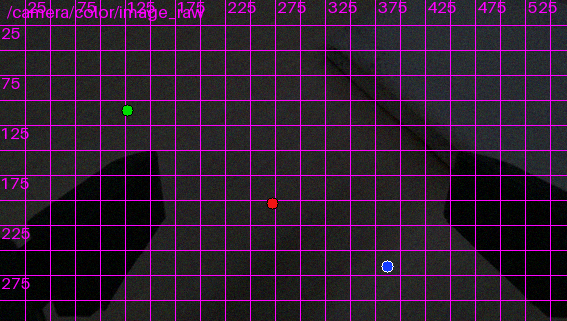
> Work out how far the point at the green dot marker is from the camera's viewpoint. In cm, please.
18.6
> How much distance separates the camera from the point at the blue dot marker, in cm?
16.1
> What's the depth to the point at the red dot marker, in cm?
17.0
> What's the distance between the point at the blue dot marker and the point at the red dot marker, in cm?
7.3
